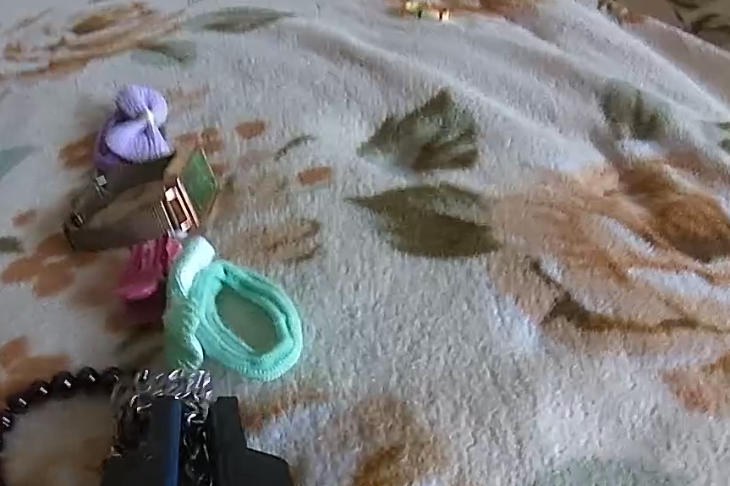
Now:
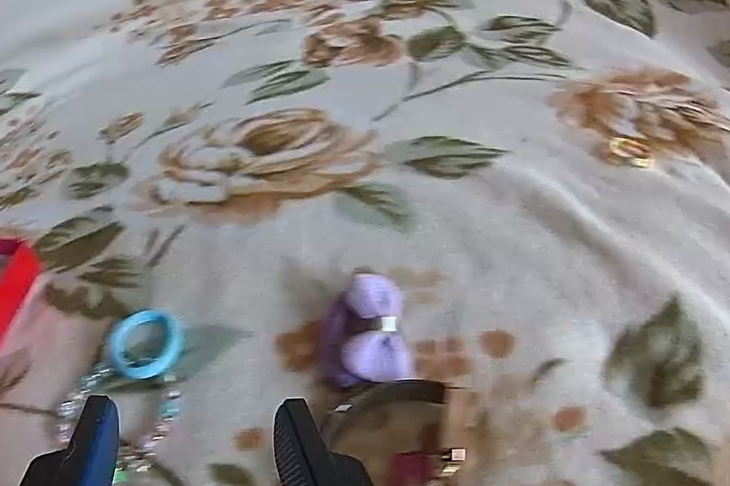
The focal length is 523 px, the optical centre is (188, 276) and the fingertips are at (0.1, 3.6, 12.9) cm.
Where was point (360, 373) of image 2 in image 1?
[119, 153]
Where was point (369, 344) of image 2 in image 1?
[130, 132]
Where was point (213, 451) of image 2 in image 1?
out of view
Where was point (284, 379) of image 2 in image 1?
[60, 174]
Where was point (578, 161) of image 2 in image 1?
[369, 17]
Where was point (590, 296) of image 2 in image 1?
[352, 94]
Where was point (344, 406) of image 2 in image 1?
[102, 182]
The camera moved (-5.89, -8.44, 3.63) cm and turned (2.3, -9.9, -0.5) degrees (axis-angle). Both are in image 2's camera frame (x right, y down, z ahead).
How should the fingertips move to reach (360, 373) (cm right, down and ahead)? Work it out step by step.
Same point in image 1: (119, 153)
Lens distortion: small
Without the rotation = (119, 153) rotated by (-2.3, 9.9, 0.5) degrees = (211, 176)
Shift in y = 176 - 373 = -197 px
Pixels from centre = 176 - 276 = -100 px
Depth = (focal length × move down - pixels from centre × move ahead) / shift = (523 × (-8.44) - (-100) × 3.63) / (-197) = (-4414.12 - (-363)) / (-197) = -4051.12 / (-197) = 20.6 cm
Right of the camera ≈ 7.2 cm
Down from the camera ≈ 4.0 cm
Offset = (right, down, depth) - fingertips = (7.2, 4.0, 20.6) - (0.1, 3.6, 12.9) = (7.1, 0.4, 7.7) cm
Would closing now pinch that exact spot? no
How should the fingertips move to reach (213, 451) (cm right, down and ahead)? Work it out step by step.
Same point in image 1: out of view, so can't triangulate
Depth ≈ 20.6 cm
Right of the camera ≈ 1.0 cm
Down from the camera ≈ 7.2 cm
Offset = (right, down, depth) - fingertips = (1.0, 7.2, 20.6) - (0.1, 3.6, 12.9) = (0.9, 3.6, 7.7) cm
Would closing now pinch that exact spot? no
